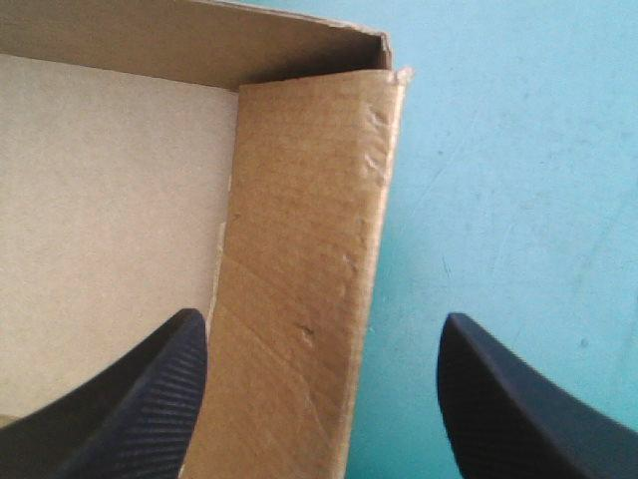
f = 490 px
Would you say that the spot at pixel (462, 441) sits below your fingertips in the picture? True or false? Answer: true
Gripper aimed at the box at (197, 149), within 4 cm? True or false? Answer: false
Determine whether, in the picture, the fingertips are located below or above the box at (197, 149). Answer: below
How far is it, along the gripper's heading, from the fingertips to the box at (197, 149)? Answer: about 5.1 in
